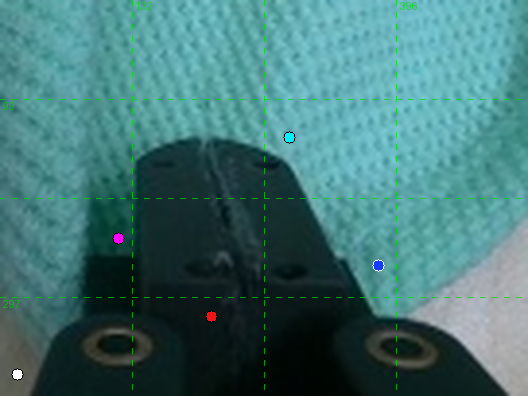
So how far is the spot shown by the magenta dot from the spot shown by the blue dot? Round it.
3 cm
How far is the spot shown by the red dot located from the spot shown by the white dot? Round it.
4 cm
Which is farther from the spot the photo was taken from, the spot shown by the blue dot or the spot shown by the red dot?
The spot shown by the blue dot
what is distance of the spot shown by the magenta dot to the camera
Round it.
9 cm
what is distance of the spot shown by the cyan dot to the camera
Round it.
10 cm
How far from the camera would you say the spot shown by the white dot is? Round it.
10 cm
